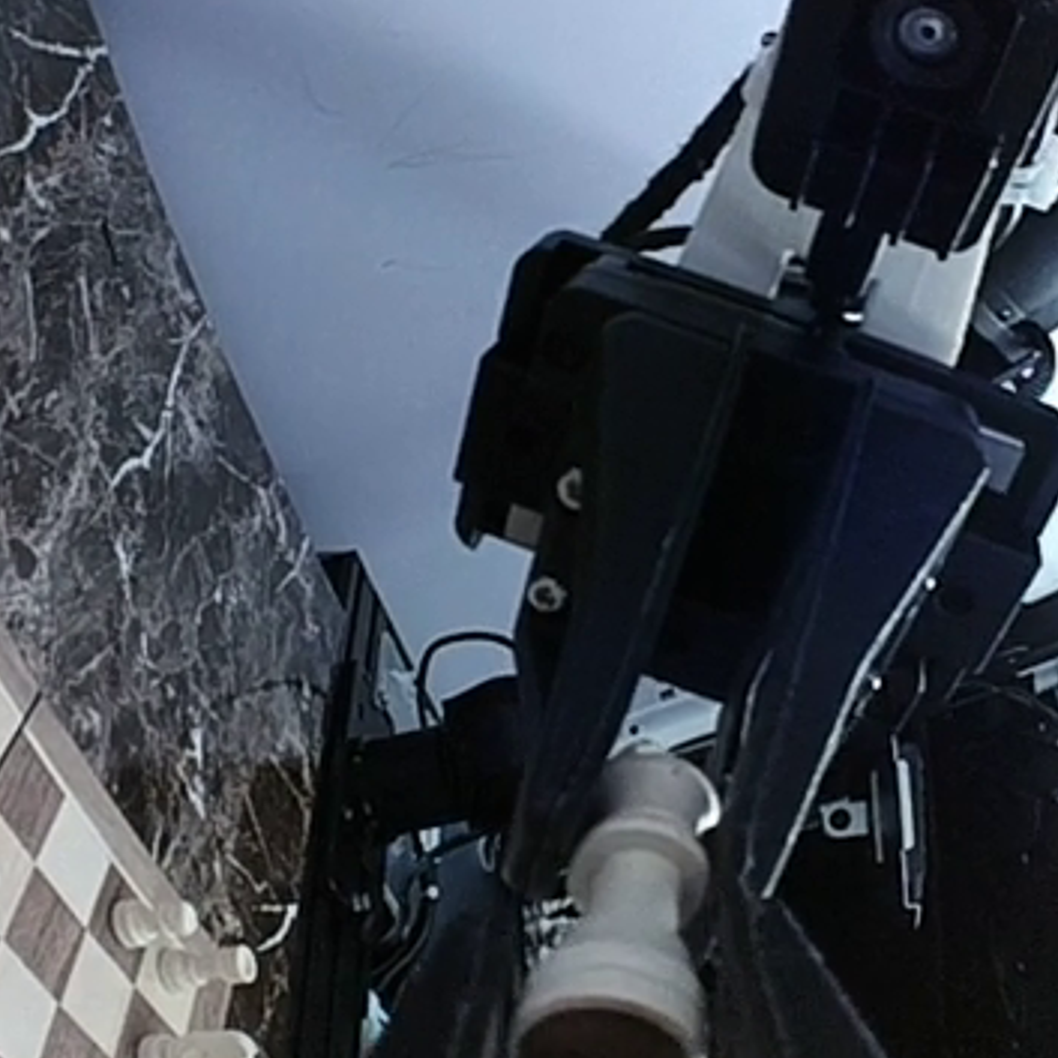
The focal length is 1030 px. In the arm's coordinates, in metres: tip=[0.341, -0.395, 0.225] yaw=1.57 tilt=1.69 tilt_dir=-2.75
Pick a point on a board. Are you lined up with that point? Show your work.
Board: pixel (31, 1023)
Where the gripper would land if it went straight down: (619, 945)
Error right in the picture ≈ 0.064 m (measured parallel to the ground, though from here the point appears left of the landing spot)
Error up in the picture ≈ 0.121 m (measured parallel to the ground, though from here the point appears below the landing spot)
Picture right, in the arm's axes = (cos(yaw), sin(yaw)) = (cos(1.57), sin(1.57)) = (0.001, 1.000)
Picture up, in the arm's axes = (-sin(yaw), cos(yaw)) = (-1.000, 0.001)
Move = error right × picture right + error up × picture up = 0.064 × (0.001, 1.000) + 0.121 × (-1.000, 0.001) = (-0.121, 0.064) m
Target = tip + move = (0.341, -0.395) + (-0.121, 0.064) = (0.220, -0.331) m
Distance to move = √((-0.121)² + 0.064²) = 0.137 m
Lined up (within 0.02 m)? 0.137 ≥ 0.02, so no
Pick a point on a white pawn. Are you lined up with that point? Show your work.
White pawn: pixel (217, 1053)
Where the gripper would land if it went straight down: (619, 945)
Error right in the picture ≈ 0.105 m (measured parallel to the ground, though from here the point appears left of the landing spot)
Error up in the picture ≈ 0.162 m (measured parallel to the ground, though from here the point appears below the landing spot)
Picture right, in the arm's axes = (cos(yaw), sin(yaw)) = (cos(1.57), sin(1.57)) = (0.001, 1.000)
Picture up, in the arm's axes = (-sin(yaw), cos(yaw)) = (-1.000, 0.001)
Move = error right × picture right + error up × picture up = 0.105 × (0.001, 1.000) + 0.162 × (-1.000, 0.001) = (-0.162, 0.105) m
Target = tip + move = (0.341, -0.395) + (-0.162, 0.105) = (0.179, -0.290) m
Distance to move = √((-0.162)² + 0.105²) = 0.193 m
Lined up (within 0.02 m)? 0.193 ≥ 0.02, so no
